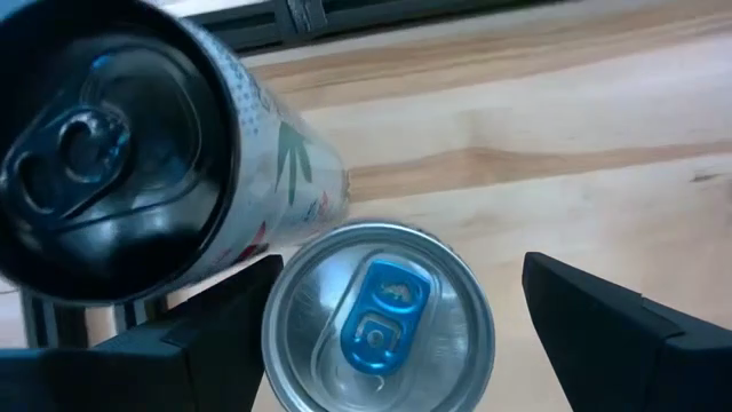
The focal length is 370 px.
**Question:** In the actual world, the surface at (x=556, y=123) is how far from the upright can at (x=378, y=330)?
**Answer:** 176 mm

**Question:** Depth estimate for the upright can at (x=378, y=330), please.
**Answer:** 88 mm

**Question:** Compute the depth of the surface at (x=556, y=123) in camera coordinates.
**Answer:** 207 mm

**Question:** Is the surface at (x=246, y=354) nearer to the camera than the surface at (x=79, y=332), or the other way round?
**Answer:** the surface at (x=246, y=354)

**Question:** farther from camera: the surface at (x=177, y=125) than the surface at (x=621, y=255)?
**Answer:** no

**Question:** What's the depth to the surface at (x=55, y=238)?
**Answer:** 66 mm

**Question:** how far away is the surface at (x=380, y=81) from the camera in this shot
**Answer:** 211 mm

